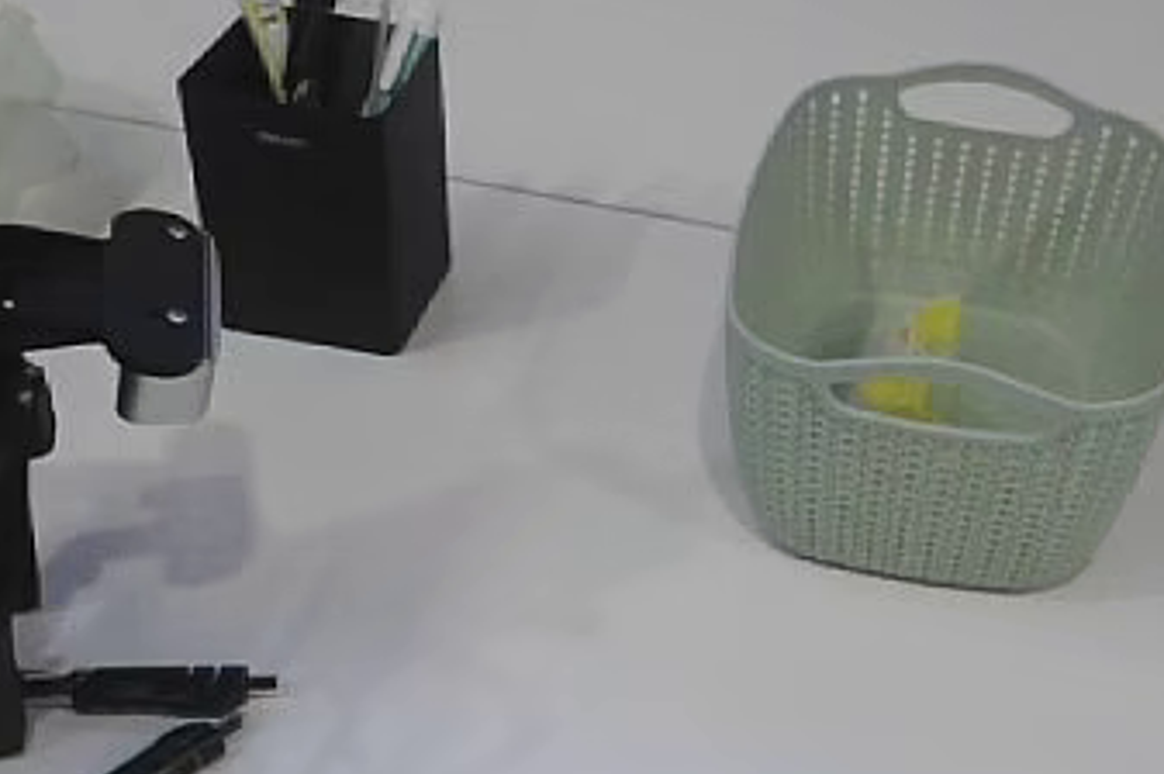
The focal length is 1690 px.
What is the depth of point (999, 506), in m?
0.553
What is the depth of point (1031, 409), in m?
0.528
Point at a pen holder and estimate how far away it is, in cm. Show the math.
Pixel: (322, 202)
Edge pixels: (198, 186), (443, 186)
Span in pixels = 443 − 198 = 245 px
Real span ≈ 9.2 cm
Depth = focal length × real span ÷ span in pixels = 1690 × 9.2 ÷ 245 = 63.5 cm
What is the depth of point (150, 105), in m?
0.796
